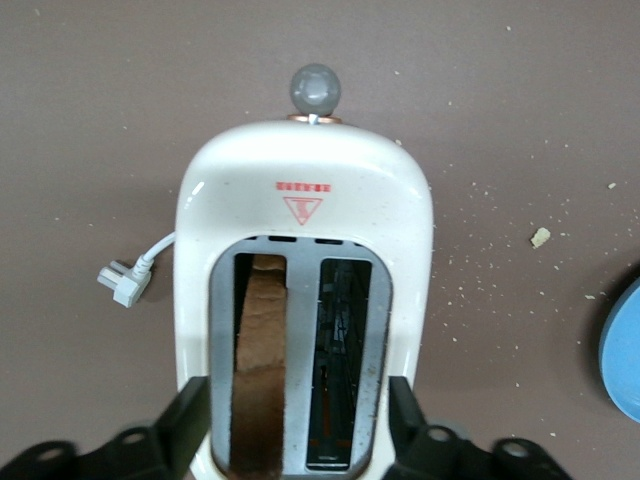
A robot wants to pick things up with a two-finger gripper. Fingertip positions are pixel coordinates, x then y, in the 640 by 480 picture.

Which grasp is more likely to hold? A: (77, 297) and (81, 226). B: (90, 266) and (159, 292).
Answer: B

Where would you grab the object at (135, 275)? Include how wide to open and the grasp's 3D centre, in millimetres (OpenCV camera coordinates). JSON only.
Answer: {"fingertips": [[126, 234], [158, 313]], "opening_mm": 77, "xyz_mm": [-160, 28, 344]}

